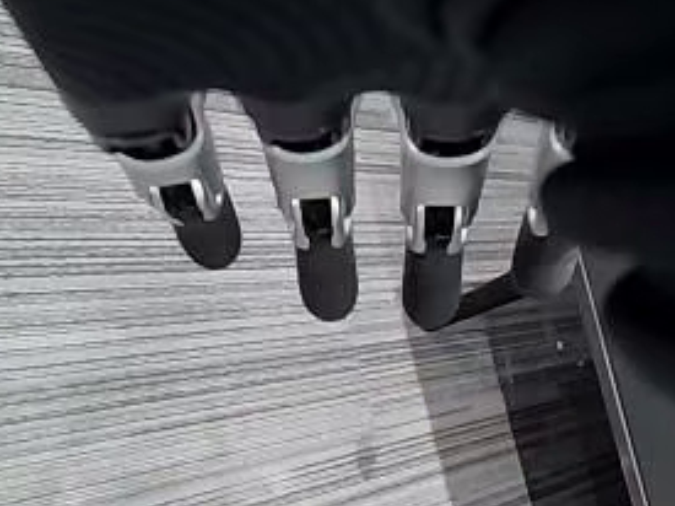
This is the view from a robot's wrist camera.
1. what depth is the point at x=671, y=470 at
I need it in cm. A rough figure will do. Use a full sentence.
Relative to the camera, the point at x=671, y=470 sits at a depth of 66 centimeters.
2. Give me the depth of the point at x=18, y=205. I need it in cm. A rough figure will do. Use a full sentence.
Seen from the camera, the point at x=18, y=205 lies at a depth of 66 centimeters.
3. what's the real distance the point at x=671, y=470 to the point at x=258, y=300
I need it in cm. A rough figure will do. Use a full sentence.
Measured in 3D, the distance from the point at x=671, y=470 to the point at x=258, y=300 is 42 centimeters.
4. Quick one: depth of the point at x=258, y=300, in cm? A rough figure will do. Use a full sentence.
Looking through the camera, the point at x=258, y=300 is about 76 centimeters away.
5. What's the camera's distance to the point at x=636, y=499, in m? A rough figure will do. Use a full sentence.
The depth of the point at x=636, y=499 is 0.69 meters.
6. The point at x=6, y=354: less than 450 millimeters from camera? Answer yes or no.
no
